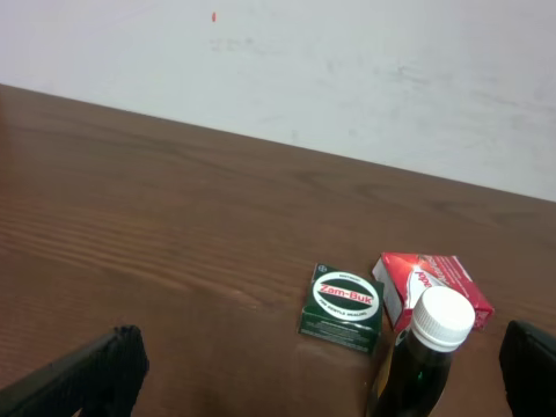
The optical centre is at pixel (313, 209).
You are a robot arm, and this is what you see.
Q: Find the displacement vector from the gripper fingertips to the bottle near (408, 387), in cm, with components along the camera axes, x right, y down, z forward.
A: (5.3, 6.4, 11.1)
